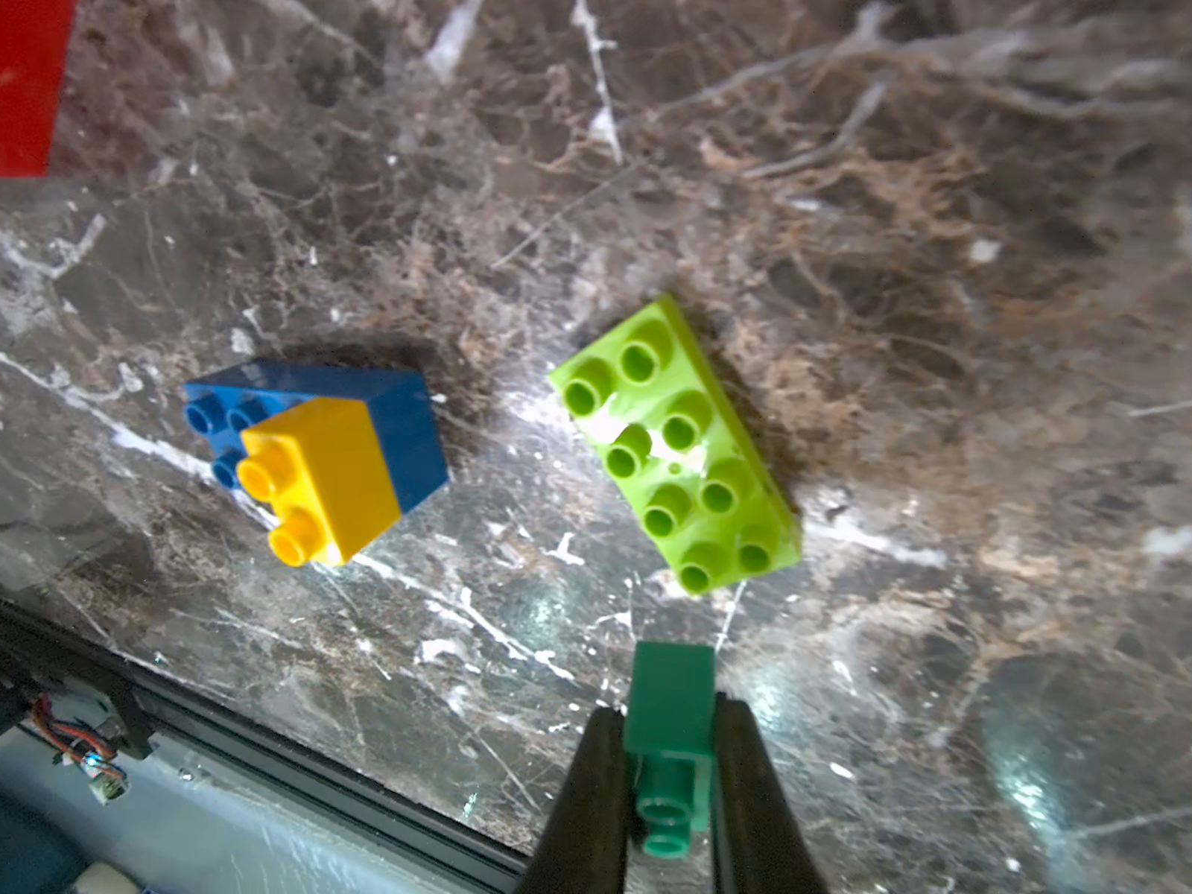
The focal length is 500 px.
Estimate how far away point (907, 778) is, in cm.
15.0
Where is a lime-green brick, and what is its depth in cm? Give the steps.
Position in the image: (644, 395)
Edge pixels: (608, 334), (756, 575)
Apparent size = sqrt((756 - 608)^2 + (575 - 334)^2) = 283 px
Actual size: about 5.9 cm
Distance = focal length * actual size / apparent size = 500 * 5.9 / 283 = 10.4 cm
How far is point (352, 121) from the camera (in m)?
0.11
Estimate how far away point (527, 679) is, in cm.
18.2
